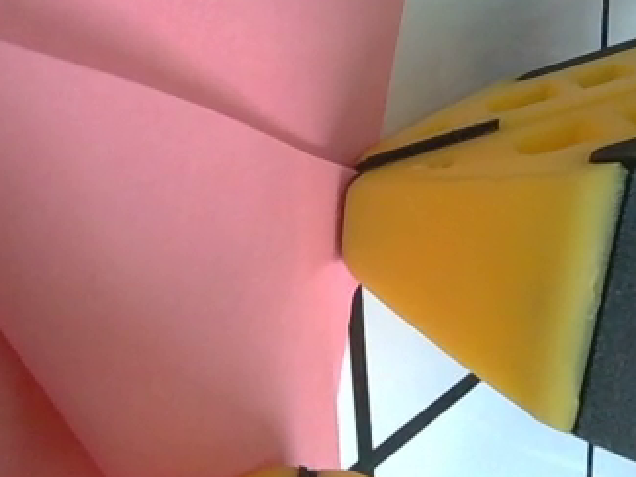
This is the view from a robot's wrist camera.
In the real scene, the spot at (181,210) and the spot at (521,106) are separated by 57mm, point to point.
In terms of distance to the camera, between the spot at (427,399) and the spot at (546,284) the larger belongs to the spot at (427,399).
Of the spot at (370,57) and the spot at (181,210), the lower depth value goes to the spot at (181,210).
